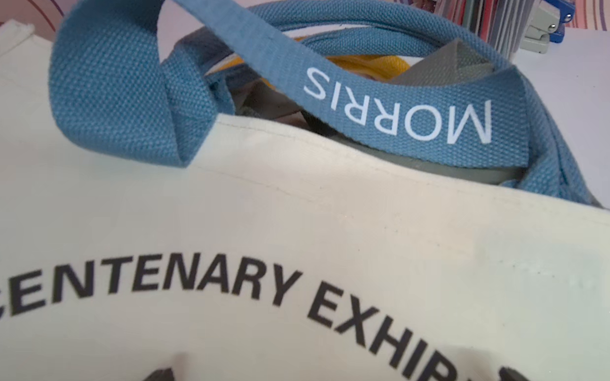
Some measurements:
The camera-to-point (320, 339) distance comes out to one hundred one millimetres.
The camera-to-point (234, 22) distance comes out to one hundred twenty-seven millimetres.
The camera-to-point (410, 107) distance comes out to one hundred forty-six millimetres.
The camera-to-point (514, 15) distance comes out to two hundred sixty-six millimetres.
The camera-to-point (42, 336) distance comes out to one hundred seven millimetres.
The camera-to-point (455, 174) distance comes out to one hundred thirty-three millimetres.
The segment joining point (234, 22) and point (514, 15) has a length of two hundred fifty-seven millimetres.
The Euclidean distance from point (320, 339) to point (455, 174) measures eighty-three millimetres.
